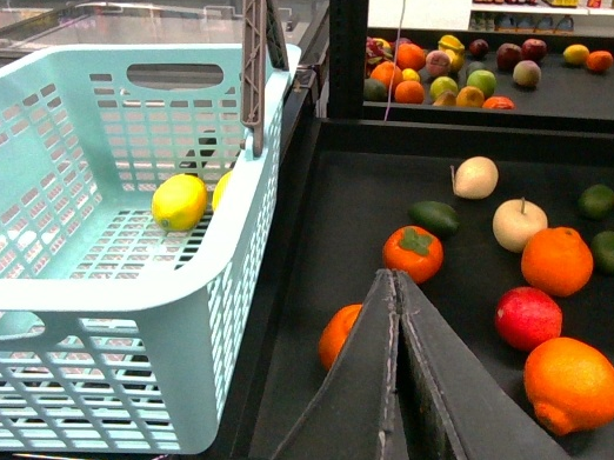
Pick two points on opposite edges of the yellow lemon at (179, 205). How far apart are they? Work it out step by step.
True size ≈ 6.3 cm
Opposite edges: (179, 174), (179, 231)
Size in pixels = 231 − 174 = 57 px
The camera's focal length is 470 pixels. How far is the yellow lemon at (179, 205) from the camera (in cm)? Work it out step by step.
Distance from the camera = focal length × true size ÷ size in pixels = 470 × 6.3 ÷ 57 = 51.9 cm
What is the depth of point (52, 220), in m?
0.469
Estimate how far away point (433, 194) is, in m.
0.880
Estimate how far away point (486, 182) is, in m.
0.846
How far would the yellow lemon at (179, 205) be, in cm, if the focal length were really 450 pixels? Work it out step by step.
Distance from the camera = focal length × true size ÷ size in pixels = 450 × 6.3 ÷ 57 = 49.7 cm
